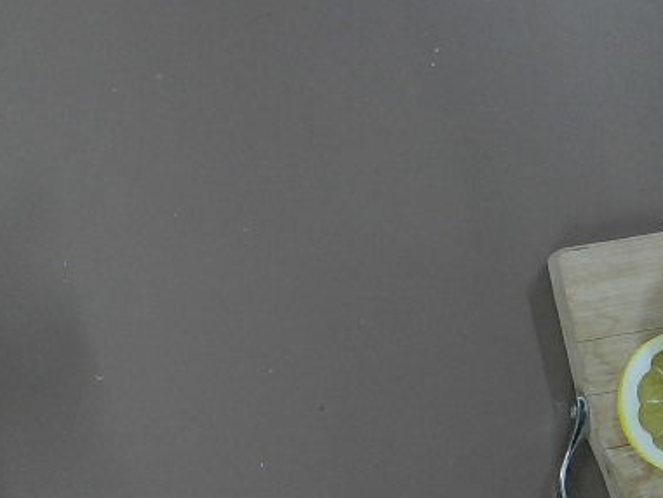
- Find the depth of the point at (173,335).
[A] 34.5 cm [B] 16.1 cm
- [A] 34.5 cm
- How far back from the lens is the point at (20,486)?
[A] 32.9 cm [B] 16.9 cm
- [A] 32.9 cm
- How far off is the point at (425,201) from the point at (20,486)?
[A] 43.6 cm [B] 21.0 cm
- [B] 21.0 cm
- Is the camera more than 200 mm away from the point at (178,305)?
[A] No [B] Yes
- [B] Yes
